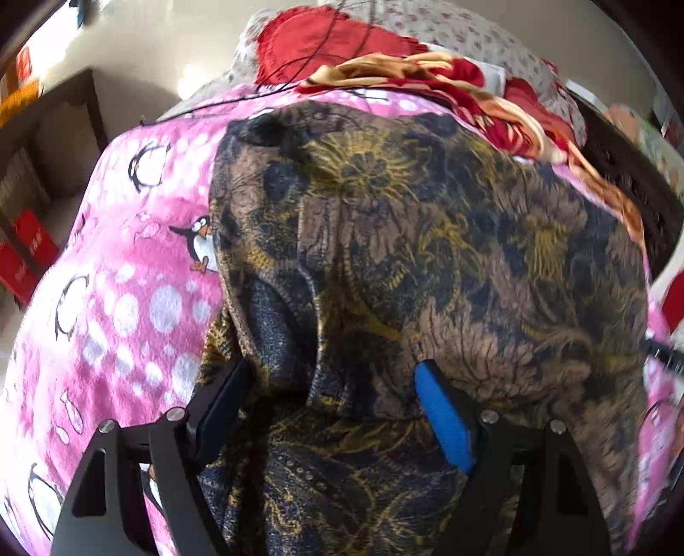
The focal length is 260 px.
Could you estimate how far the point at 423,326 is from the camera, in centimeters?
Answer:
12.0 centimeters
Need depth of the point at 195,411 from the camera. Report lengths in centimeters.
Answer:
6.9 centimeters
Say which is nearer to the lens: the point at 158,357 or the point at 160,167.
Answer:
the point at 158,357
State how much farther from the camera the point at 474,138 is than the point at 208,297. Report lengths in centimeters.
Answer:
3.9 centimeters
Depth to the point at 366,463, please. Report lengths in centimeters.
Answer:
9.4 centimeters
